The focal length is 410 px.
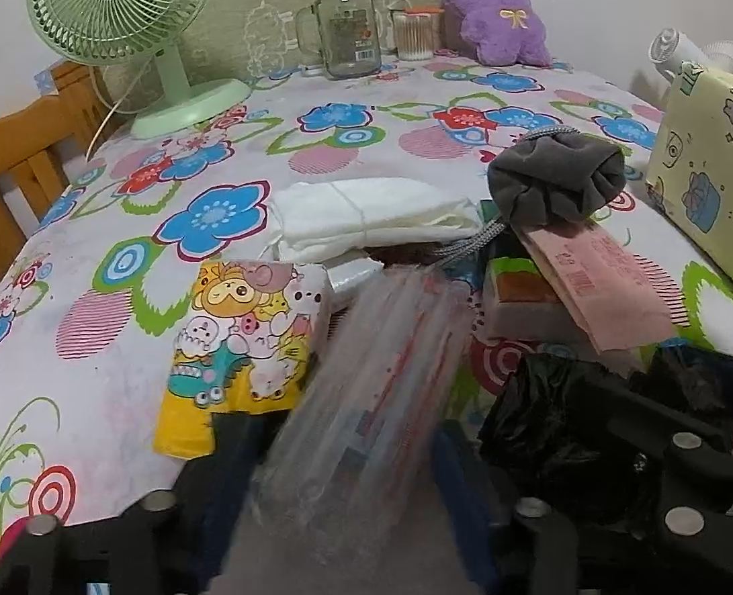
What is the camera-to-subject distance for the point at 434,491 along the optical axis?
0.12 metres

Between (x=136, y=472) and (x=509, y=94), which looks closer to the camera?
(x=136, y=472)

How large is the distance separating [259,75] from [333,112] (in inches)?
11.74

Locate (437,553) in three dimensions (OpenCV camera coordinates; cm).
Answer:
(2.3, 7.7, 10.7)

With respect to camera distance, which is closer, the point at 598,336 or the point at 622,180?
the point at 598,336

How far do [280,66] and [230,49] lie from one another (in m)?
0.09

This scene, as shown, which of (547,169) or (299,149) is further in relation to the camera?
(299,149)

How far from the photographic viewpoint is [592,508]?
9.8 cm

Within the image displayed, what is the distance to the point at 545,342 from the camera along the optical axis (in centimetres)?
15.8

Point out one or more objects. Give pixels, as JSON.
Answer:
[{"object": "clear plastic packet", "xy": [379, 386]}]

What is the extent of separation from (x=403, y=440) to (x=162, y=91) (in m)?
0.67

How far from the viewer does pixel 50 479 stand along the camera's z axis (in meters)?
0.13

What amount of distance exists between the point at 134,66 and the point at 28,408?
0.59 m

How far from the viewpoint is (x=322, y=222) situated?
164 millimetres

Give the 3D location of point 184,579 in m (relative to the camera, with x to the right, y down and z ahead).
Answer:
(-0.033, 0.051, 0.057)

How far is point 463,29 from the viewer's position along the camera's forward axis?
0.50 meters

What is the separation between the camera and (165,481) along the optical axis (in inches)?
5.15

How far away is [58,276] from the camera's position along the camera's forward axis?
0.798 ft
